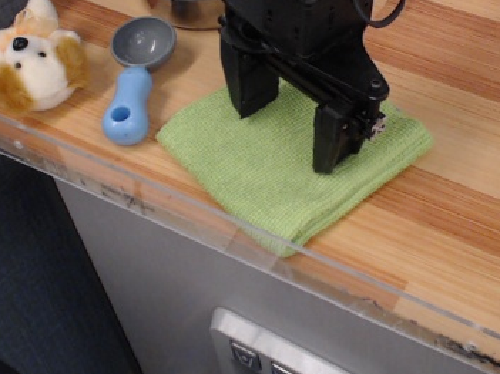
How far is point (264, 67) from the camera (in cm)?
43.5
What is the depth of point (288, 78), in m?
0.410
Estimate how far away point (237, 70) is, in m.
0.420
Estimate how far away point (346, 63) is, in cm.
38.5
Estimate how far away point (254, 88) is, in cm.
43.9
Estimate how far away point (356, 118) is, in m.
0.388
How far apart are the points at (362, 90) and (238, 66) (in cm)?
7.5
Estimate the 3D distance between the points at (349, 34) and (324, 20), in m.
0.026
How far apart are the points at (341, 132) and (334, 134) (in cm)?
0.3
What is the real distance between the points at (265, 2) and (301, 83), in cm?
4.5
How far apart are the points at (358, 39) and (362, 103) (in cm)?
3.1
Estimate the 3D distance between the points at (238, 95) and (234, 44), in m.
0.033
